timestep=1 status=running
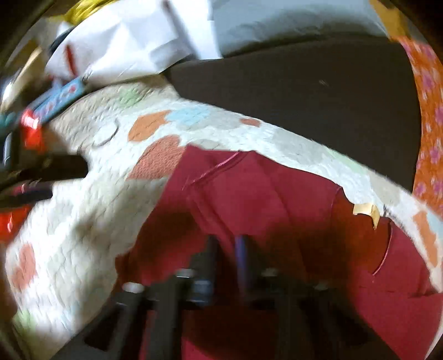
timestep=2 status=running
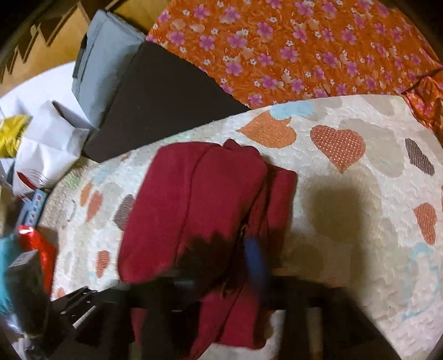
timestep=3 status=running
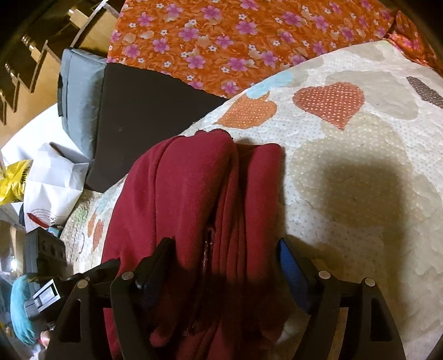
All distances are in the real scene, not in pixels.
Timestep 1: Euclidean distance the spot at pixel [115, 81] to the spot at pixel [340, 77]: 553 mm
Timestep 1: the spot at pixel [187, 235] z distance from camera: 135 mm
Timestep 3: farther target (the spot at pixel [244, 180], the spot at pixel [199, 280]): the spot at pixel [244, 180]
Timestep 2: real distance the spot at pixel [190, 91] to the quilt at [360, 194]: 362 mm
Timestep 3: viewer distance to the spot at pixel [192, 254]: 100 mm
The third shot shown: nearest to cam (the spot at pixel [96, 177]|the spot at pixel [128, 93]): the spot at pixel [128, 93]
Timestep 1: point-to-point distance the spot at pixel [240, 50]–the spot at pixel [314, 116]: 189 mm
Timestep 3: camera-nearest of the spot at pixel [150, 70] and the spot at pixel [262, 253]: the spot at pixel [262, 253]
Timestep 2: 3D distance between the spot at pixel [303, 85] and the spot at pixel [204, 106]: 219 mm
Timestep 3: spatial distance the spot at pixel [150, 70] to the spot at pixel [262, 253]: 356 mm
